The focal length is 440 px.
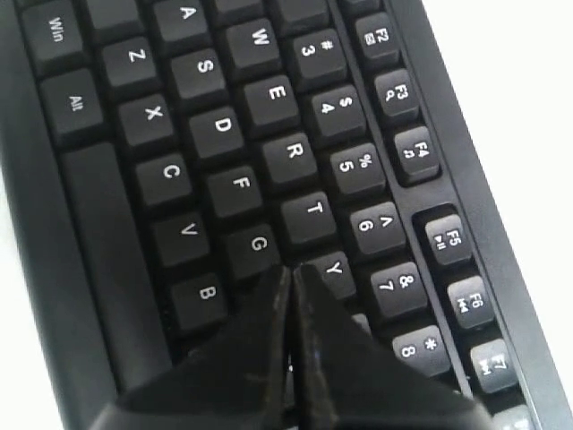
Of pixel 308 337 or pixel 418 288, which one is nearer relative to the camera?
pixel 308 337

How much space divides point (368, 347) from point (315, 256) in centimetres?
5.7

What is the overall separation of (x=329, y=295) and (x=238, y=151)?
0.057m

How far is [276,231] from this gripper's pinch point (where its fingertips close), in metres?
0.027

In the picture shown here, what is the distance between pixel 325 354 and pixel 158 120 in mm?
91

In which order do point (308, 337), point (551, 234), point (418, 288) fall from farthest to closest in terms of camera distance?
point (551, 234) > point (418, 288) > point (308, 337)

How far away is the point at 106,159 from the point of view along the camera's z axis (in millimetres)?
132

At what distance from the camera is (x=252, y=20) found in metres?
0.140

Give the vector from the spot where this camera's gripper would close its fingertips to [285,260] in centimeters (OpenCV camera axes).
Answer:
(-0.2, -1.5, 1.2)

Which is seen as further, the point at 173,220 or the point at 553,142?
the point at 553,142

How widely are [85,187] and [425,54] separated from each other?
113 mm

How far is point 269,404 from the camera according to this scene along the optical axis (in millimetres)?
55

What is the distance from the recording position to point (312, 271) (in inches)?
4.34

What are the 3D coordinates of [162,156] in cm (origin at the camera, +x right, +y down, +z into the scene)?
(-3.7, -1.2, 13.3)

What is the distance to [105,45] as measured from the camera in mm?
137

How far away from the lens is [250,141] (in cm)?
13.6

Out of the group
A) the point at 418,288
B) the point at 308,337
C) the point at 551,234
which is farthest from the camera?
the point at 551,234

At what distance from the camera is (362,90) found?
5.48 inches

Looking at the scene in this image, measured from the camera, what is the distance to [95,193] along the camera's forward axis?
132mm

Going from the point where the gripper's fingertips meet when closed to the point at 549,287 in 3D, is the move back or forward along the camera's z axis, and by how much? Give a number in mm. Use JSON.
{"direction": "forward", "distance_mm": 31}

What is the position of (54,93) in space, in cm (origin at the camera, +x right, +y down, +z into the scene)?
(-7.0, -3.1, 13.4)

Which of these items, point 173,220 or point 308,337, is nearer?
point 308,337

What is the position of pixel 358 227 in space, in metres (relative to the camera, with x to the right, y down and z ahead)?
(0.022, 0.009, 0.132)

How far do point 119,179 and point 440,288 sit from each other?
10.1cm

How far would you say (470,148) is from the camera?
0.455ft

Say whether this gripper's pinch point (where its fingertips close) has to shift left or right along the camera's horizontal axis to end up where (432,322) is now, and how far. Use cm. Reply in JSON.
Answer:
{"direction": "right", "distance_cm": 4.2}

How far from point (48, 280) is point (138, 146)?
4.8 centimetres
